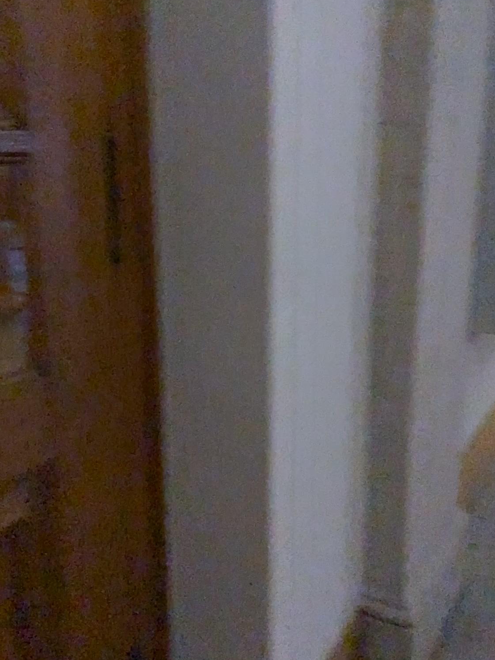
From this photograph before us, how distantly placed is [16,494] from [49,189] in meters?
0.48

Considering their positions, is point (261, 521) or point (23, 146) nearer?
point (23, 146)

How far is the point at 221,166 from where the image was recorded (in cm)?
122

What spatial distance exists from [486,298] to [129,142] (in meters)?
1.92

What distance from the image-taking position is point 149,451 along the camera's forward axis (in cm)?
144

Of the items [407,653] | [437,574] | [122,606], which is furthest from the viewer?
[437,574]

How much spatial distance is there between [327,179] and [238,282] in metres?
0.29

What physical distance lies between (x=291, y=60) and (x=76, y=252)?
19.9 inches

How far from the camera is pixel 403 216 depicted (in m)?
1.60

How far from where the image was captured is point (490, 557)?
2.45m

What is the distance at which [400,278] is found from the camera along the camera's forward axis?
1.65 meters

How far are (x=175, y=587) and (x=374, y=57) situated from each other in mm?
1199

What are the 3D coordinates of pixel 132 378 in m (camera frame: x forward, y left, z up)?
(1.29, 0.21, -0.09)

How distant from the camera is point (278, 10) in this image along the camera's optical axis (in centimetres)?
119

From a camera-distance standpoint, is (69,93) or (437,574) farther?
(437,574)

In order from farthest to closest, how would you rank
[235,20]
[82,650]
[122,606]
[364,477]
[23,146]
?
[364,477] > [122,606] > [82,650] > [235,20] > [23,146]

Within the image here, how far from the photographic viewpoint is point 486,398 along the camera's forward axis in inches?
148

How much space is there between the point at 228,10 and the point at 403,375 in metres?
0.99

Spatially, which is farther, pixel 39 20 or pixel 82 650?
pixel 82 650

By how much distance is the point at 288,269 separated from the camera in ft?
4.43

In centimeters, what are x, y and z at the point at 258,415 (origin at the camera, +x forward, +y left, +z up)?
(132, -2, -16)

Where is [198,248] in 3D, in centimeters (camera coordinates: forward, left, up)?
(127, 9, 15)

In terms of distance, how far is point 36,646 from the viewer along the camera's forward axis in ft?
4.08
